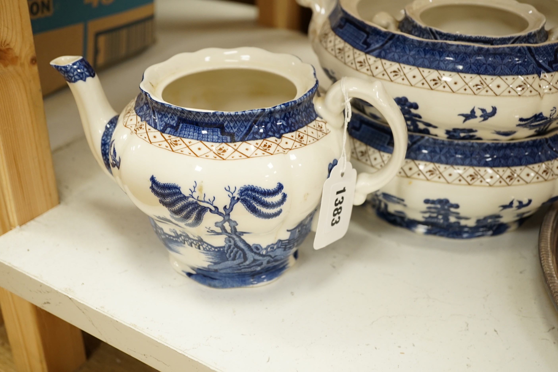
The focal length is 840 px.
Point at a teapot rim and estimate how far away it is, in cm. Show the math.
Position in the image: (179, 73)
Edges: (143, 77), (315, 75)
Apparent size = sqrt((315 - 143)^2 + (77 - 75)^2) = 172 px
Actual size: about 11.7 cm
Distance from the camera = focal length * actual size / apparent size = 840 * 11.7 / 172 = 57.1 cm
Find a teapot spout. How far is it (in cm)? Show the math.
Position in the image: (90, 105)
Edges: (71, 56), (111, 173)
Apparent size = sqrt((111 - 71)^2 + (173 - 56)^2) = 124 px
Actual size: about 8.4 cm
Distance from the camera = focal length * actual size / apparent size = 840 * 8.4 / 124 = 56.9 cm
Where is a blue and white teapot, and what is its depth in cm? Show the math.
Position in the image: (226, 153)
Edges: (87, 134), (394, 175)
Apparent size = sqrt((394 - 87)^2 + (175 - 134)^2) = 310 px
Actual size: about 19.7 cm
Distance from the camera = focal length * actual size / apparent size = 840 * 19.7 / 310 = 53.4 cm
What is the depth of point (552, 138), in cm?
60.2
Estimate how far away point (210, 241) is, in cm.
54.0
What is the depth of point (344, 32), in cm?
60.4
